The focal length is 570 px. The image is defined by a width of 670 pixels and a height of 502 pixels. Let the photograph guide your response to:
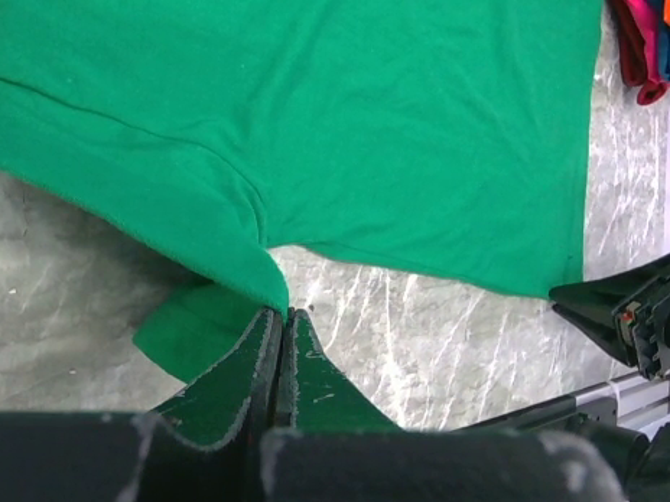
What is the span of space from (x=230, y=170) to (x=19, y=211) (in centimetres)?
10.1

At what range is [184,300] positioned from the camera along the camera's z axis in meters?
0.262

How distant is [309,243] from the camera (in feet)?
1.086

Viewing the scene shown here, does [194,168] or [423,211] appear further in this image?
[423,211]

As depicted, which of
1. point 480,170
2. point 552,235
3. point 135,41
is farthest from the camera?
point 552,235

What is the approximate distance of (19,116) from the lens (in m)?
0.223

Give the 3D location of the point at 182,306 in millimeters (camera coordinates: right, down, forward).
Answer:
(-71, 26, 259)

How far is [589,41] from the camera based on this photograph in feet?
1.834

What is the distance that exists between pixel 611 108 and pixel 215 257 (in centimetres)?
53.5

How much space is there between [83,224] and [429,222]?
0.786 feet

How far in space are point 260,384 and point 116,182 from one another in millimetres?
176

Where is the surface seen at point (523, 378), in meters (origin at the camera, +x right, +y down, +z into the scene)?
(0.167, 0.114, 0.508)

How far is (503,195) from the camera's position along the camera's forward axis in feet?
1.535

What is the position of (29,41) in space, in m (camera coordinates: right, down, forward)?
(-0.126, -0.086, 0.225)

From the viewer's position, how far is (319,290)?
1.118 ft

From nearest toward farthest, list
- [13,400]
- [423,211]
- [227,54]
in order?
[13,400], [227,54], [423,211]

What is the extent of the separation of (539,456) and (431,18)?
40.9 centimetres

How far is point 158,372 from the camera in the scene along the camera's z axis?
0.891 feet

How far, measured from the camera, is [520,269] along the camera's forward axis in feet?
1.613

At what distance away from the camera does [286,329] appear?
0.126 meters

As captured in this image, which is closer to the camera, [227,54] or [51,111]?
[51,111]

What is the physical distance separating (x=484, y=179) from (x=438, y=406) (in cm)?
17.8

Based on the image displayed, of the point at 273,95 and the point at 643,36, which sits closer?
the point at 273,95
